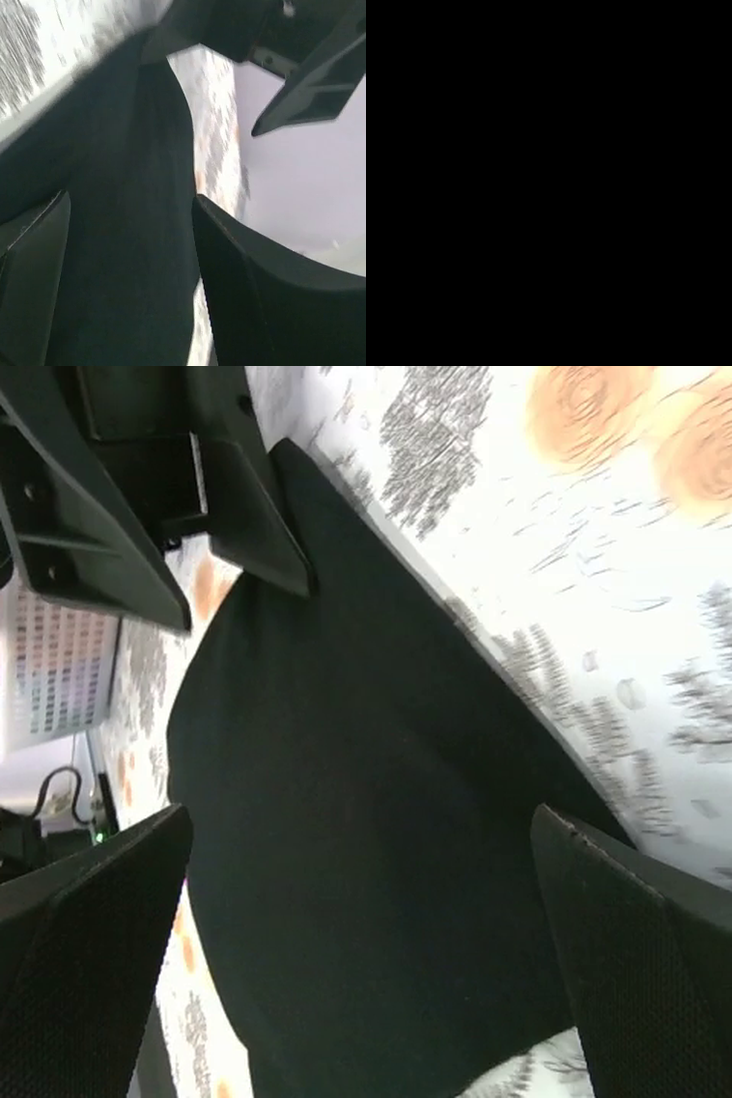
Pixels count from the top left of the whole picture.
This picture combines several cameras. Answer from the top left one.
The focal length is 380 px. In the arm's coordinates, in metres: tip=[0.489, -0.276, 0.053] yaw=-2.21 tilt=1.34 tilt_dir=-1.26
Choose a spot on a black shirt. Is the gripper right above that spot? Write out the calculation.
Black shirt: at (119, 200)
Spot straight below the gripper: (58, 197)
Gap right in the picture ≈ 0.052 m
Gap up in the picture ≈ -0.005 m
Picture right, in the arm's axes = (cos(yaw), sin(yaw)) = (cos(-2.21), sin(-2.21)) = (-0.597, -0.803)
Picture up, in the arm's axes = (-sin(yaw), cos(yaw)) = (0.803, -0.597)
Move = gap right × picture right + gap up × picture up = 0.052 × (-0.597, -0.803) + (-0.005) × (0.803, -0.597) = (-0.035, -0.039) m
Target = tip + move = (0.489, -0.276) + (-0.035, -0.039) = (0.454, -0.315) m
Distance to move = √((-0.035)² + (-0.039)²) = 0.052 m
Lined up (within 0.02 m)? 0.052 ≥ 0.02, so no
